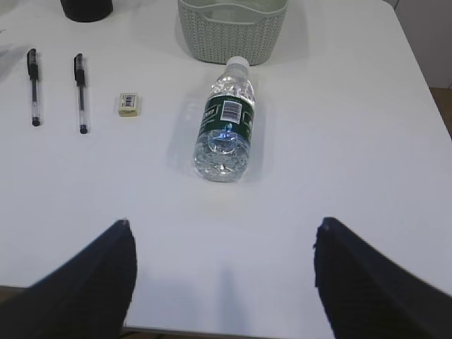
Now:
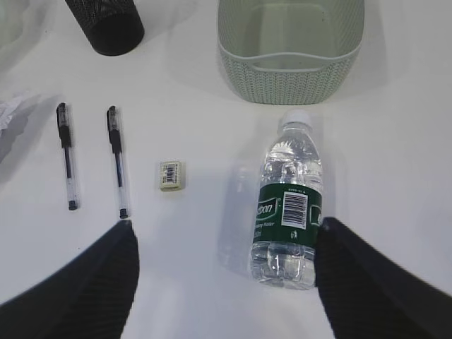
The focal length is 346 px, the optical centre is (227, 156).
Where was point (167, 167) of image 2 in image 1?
[126, 96]
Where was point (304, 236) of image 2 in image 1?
[237, 129]
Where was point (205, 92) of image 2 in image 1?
[163, 52]
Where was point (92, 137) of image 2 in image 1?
[58, 75]
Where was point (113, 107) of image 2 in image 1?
[80, 54]
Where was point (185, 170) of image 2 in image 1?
[141, 103]
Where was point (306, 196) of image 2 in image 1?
[240, 104]
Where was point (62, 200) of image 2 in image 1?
[26, 118]
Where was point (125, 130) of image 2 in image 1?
[90, 73]
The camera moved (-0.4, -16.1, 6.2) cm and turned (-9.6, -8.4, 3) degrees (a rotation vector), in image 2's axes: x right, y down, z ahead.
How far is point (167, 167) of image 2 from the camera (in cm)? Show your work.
Same point in image 1: (126, 96)
Lens distortion: small
Without the rotation = (126, 96) rotated by (9.6, 8.4, -3) degrees = (172, 41)
Parallax in y = 41 - 167 = -126 px
Pixels from centre = 41 - 156 = -115 px
Depth = (focal length * move down - pixels from centre * move ahead) / parallax = (346 * (-16.1) - (-115) * 6.2) / (-126) = (-5570.6 - (-713)) / (-126) = -4857.6 / (-126) = 38.6 cm
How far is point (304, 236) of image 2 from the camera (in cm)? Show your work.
Same point in image 1: (237, 129)
Lens distortion: small
Without the rotation = (237, 129) rotated by (9.6, 8.4, -3) degrees = (286, 66)
Parallax in y = 66 - 236 = -170 px
Pixels from centre = 66 - 156 = -90 px
Depth = (focal length * move down - pixels from centre * move ahead) / parallax = (346 * (-16.1) - (-90) * 6.2) / (-170) = (-5570.6 - (-558)) / (-170) = -5012.6 / (-170) = 29.5 cm
